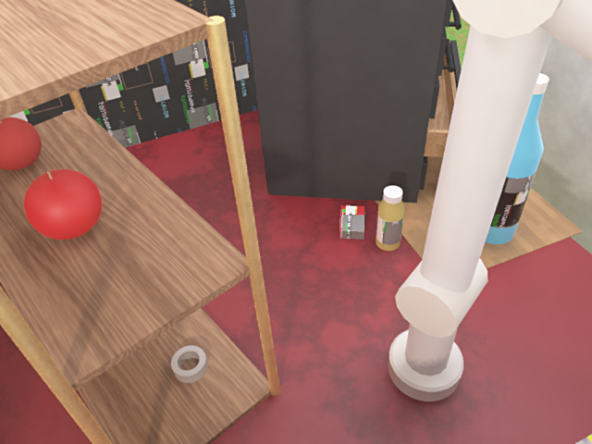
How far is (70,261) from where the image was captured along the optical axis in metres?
0.57

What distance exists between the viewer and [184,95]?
134.4cm

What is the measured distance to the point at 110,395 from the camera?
28.96 inches

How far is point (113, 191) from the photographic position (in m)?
0.65

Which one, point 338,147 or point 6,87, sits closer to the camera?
point 6,87

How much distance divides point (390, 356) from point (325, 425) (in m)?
0.13

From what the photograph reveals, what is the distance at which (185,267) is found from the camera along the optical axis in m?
0.55

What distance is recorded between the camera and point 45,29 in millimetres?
371

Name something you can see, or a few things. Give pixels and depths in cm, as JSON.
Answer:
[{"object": "box", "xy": [351, 222], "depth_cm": 94.6}, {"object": "bottle", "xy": [390, 219], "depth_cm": 86.7}]

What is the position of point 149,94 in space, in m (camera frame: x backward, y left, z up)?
(-1.302, 0.368, 0.319)

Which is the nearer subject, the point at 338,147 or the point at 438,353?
the point at 438,353

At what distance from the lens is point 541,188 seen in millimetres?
1413

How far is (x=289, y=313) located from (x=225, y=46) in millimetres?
535

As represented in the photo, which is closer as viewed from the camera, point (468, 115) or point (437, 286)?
point (468, 115)

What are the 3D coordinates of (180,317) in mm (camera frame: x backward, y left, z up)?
(-512, 114, -94)

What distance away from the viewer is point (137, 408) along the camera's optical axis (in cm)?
71.9

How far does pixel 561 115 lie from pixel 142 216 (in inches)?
42.89

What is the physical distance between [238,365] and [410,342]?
9.91 inches
